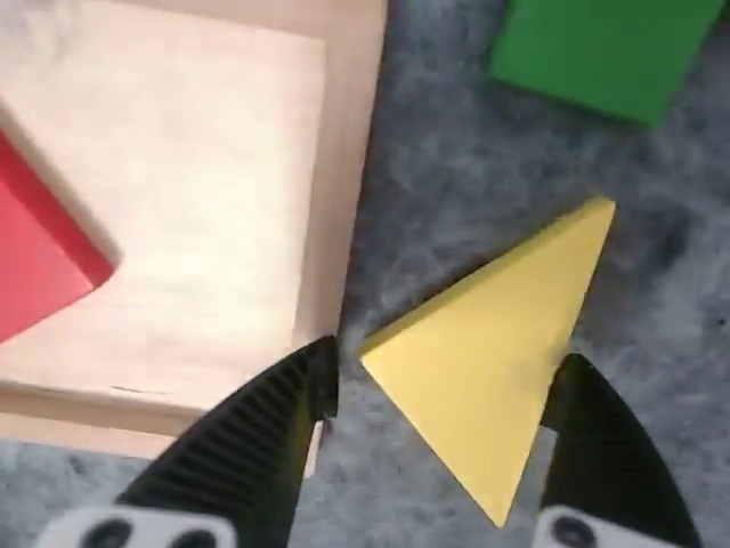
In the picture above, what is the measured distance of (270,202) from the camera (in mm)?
120

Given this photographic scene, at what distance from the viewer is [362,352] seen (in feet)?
0.427

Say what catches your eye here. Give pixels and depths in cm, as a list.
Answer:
- yellow triangle (491, 378): 12.6 cm

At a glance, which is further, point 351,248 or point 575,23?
point 351,248

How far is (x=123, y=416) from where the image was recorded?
145 mm

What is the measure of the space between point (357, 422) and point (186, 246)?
0.224 ft

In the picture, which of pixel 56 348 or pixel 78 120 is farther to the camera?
pixel 56 348

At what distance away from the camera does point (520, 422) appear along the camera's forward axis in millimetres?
131

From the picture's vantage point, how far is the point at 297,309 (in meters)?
0.124

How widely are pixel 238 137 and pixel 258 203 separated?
0.050ft

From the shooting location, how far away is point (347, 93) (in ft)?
0.339

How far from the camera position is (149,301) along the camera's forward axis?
0.435ft

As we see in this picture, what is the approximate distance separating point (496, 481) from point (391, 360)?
0.152ft

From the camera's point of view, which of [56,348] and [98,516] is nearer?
[98,516]

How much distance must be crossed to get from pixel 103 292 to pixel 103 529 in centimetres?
7.4

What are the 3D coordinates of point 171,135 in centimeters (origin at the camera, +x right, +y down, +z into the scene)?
(-4.1, -2.9, 11.4)

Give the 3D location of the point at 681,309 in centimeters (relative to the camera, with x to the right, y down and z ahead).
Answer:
(8.0, 1.0, 12.8)

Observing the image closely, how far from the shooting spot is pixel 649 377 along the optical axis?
13.7cm
